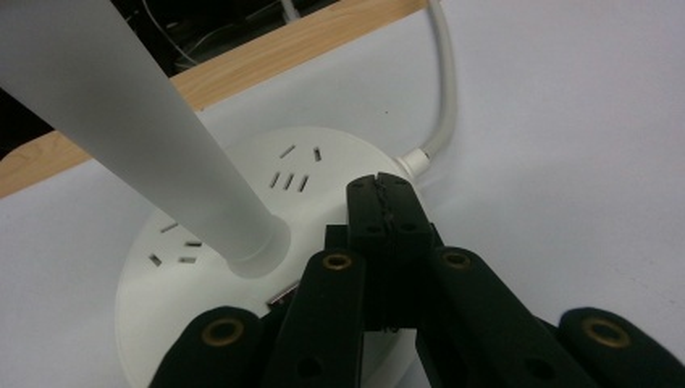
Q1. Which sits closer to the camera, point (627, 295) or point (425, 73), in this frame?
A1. point (627, 295)

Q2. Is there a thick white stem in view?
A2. Yes.

